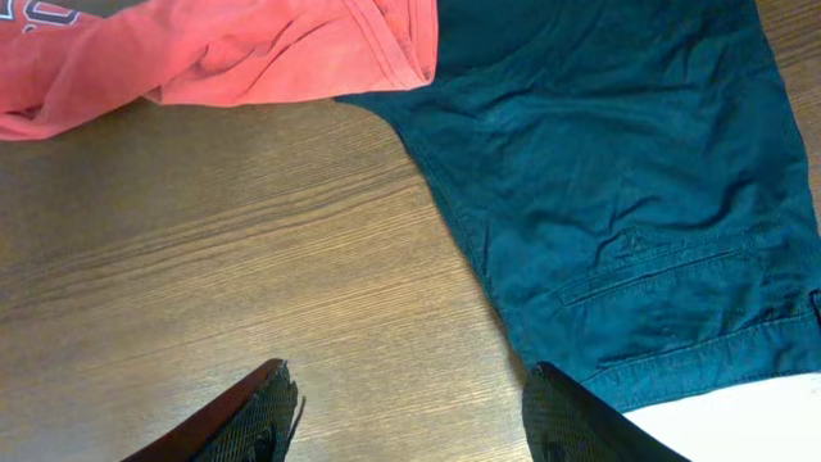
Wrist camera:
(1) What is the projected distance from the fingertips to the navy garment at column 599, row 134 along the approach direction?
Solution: 0.247 metres
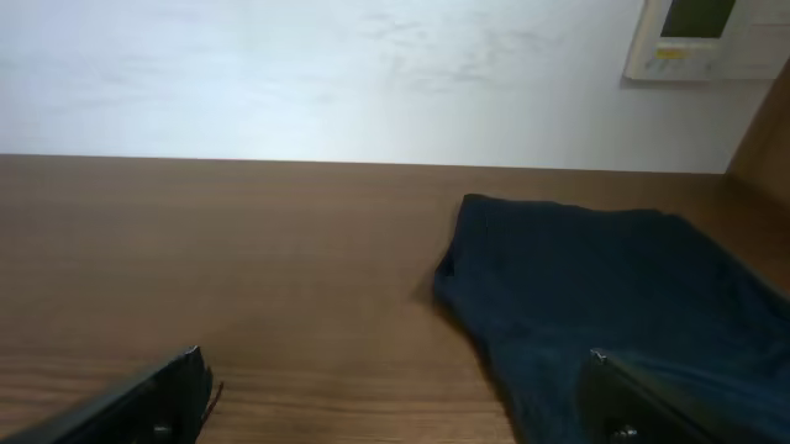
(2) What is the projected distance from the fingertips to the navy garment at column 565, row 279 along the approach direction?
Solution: 0.250 metres
